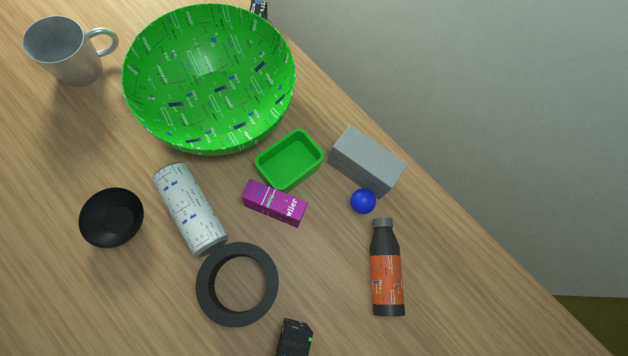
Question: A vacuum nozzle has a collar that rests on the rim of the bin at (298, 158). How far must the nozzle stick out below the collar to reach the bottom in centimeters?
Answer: 3.6

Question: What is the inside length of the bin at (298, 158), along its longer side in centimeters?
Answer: 8.5

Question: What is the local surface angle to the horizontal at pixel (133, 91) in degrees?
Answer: 75

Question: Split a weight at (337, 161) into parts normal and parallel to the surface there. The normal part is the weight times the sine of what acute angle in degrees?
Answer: 0

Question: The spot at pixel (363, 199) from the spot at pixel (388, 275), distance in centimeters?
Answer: 11.4

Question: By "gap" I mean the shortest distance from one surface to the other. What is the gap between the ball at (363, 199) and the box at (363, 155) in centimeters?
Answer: 0.4

